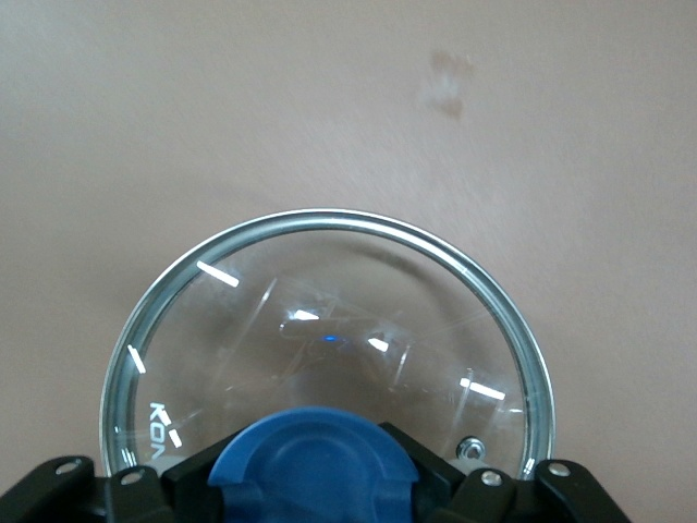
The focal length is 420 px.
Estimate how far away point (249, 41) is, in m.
0.214
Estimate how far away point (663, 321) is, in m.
0.212
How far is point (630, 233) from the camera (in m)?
0.211
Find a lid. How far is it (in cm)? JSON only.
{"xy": [352, 311], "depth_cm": 21.1}
